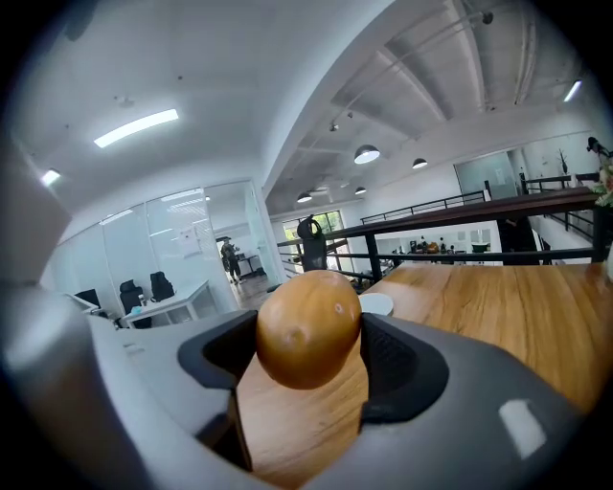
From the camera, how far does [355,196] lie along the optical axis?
6.399 meters

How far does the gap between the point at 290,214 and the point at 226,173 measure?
3.526m

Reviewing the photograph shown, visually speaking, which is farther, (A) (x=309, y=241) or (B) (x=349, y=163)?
(B) (x=349, y=163)

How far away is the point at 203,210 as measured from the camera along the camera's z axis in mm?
2185

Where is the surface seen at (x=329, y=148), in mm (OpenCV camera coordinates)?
(665, -2958, 4009)

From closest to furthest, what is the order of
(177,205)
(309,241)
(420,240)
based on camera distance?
1. (309,241)
2. (177,205)
3. (420,240)

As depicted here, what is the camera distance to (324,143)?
12.086ft

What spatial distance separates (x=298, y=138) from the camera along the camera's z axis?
146.2cm

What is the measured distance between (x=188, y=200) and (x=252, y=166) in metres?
1.371

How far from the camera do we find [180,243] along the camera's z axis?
1.988 meters

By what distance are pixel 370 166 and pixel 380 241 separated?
354.6 centimetres

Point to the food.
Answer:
(306, 327)

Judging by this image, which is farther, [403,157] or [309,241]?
[403,157]

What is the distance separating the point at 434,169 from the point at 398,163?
1.400m

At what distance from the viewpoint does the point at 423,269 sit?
1.767 ft

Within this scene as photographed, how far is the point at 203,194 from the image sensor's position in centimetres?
218.7

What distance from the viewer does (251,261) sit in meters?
5.189

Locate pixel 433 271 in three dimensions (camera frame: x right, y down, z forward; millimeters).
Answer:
(529, 118, 489)
